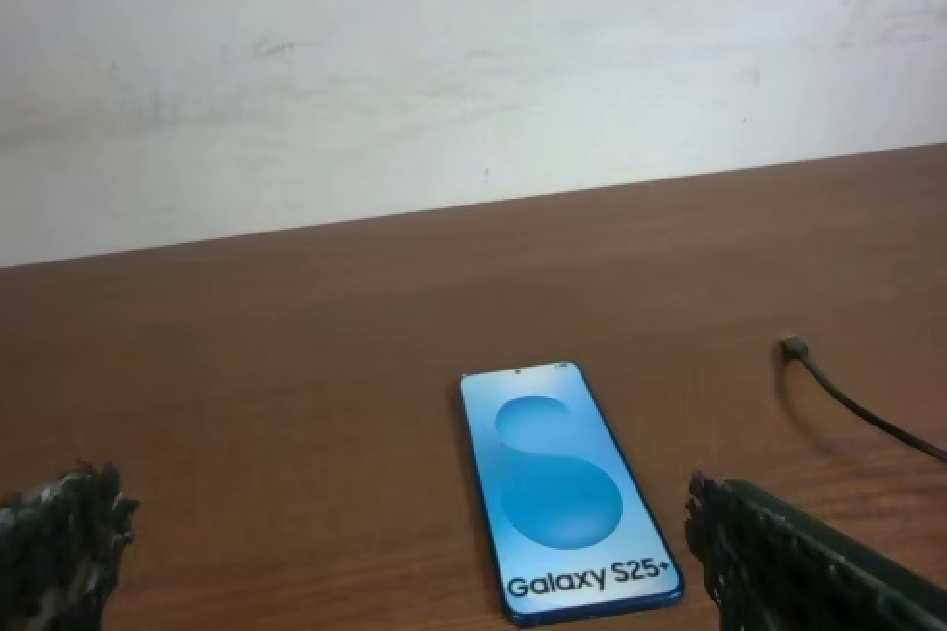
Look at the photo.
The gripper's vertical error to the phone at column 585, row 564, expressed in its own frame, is 15.4 cm down.
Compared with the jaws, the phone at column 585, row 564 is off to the right.
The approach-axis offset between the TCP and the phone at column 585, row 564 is 11.8 cm.
